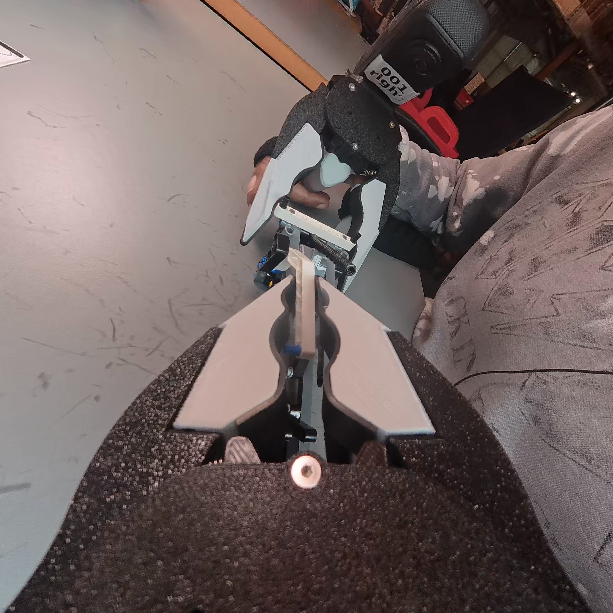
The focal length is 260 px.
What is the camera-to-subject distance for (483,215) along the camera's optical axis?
363 millimetres

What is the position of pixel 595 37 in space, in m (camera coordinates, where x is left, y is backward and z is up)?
(-4.449, -3.954, 4.135)

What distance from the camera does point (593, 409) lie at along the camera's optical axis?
0.549 feet

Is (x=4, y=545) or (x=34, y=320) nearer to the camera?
(x=4, y=545)

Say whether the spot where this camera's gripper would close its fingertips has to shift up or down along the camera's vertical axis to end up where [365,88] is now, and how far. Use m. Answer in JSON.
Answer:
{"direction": "up", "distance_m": 0.159}

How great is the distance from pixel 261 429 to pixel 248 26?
683 millimetres

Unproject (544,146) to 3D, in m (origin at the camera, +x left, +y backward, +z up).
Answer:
(-0.274, -0.296, 0.184)

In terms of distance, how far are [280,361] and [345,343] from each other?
0.024 m

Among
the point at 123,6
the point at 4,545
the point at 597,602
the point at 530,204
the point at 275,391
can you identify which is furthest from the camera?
the point at 123,6

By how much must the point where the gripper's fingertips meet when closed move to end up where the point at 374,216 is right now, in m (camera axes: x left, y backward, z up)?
(-0.059, -0.069, 0.063)

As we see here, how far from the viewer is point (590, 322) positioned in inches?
7.24

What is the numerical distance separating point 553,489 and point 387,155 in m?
0.273

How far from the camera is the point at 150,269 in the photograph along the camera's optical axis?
17.5 centimetres

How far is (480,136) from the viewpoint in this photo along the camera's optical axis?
3.096 feet

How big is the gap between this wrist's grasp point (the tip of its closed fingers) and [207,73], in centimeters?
38.0

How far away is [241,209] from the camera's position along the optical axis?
25.3cm

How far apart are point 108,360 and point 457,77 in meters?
5.148

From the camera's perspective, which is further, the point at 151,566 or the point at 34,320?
the point at 34,320

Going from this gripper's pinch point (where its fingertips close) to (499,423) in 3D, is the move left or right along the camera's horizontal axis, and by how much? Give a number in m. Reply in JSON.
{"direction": "right", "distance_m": 0.156}

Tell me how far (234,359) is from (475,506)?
0.069m

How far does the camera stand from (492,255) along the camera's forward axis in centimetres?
27.9

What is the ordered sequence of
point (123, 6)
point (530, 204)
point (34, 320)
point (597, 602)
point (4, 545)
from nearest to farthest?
1. point (4, 545)
2. point (34, 320)
3. point (597, 602)
4. point (530, 204)
5. point (123, 6)

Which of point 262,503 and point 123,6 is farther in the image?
point 123,6

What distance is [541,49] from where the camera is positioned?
430.5 cm

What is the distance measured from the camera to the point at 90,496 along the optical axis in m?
0.051

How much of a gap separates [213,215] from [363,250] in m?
0.136

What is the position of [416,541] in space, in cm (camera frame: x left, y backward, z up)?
(-1.8, -4.3, -3.9)
